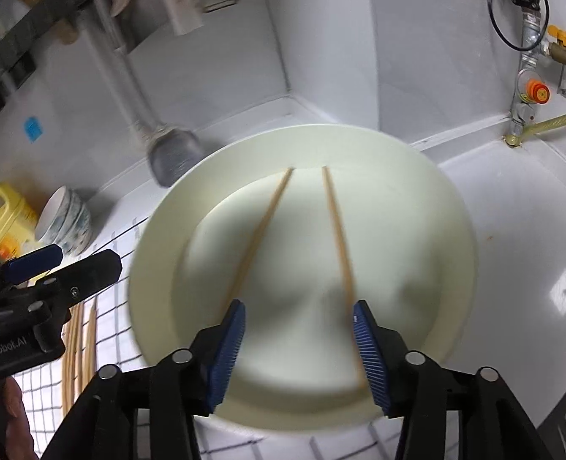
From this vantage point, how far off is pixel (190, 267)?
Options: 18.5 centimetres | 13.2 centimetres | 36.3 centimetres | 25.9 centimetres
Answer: 25.9 centimetres
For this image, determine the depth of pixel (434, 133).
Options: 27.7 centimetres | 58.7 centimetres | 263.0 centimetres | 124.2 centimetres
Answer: 27.7 centimetres
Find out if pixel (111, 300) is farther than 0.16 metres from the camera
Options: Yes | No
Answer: Yes
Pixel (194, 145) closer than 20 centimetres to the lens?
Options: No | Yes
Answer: No
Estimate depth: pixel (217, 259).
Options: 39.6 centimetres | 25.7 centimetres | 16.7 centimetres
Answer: 25.7 centimetres
